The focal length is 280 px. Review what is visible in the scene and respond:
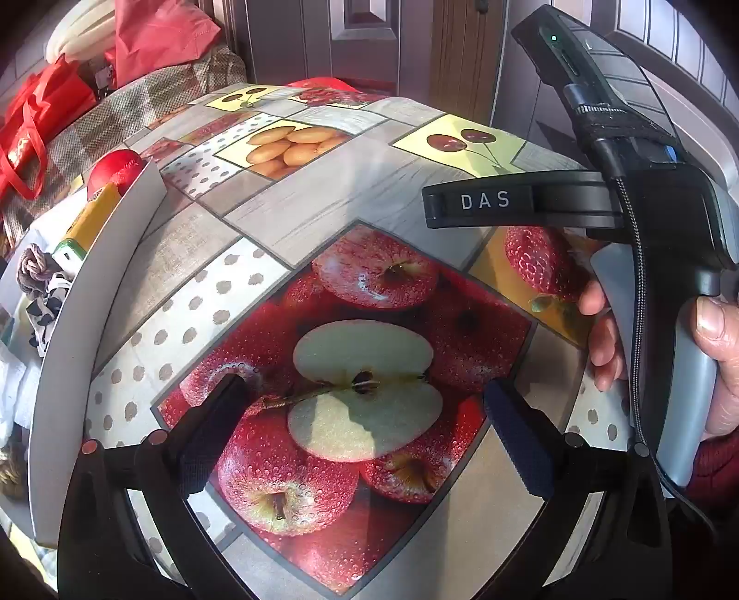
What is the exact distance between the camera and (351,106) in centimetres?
29.8

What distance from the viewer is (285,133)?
0.263m

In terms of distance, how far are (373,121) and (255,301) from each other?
24.7 centimetres

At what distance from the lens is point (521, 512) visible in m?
0.080

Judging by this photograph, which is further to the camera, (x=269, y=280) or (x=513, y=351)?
(x=269, y=280)

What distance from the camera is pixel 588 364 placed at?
11.5 cm

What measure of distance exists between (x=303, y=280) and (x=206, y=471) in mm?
104

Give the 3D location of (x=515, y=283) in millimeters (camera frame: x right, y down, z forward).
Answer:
(84, -11, 146)

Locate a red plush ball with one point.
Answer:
(116,169)

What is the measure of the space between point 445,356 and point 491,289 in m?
0.050

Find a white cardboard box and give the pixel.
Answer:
[69, 333]

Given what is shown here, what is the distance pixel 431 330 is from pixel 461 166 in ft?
0.539

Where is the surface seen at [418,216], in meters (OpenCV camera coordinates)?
(0.034, -0.056, 0.177)

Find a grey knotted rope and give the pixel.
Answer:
[33,270]

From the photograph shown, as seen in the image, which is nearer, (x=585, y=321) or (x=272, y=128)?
(x=585, y=321)

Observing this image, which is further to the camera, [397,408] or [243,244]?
[243,244]

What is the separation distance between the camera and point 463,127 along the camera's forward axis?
266mm

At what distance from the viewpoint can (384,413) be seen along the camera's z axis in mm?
108

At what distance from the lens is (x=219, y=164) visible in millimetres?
235

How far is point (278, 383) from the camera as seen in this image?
0.115 meters
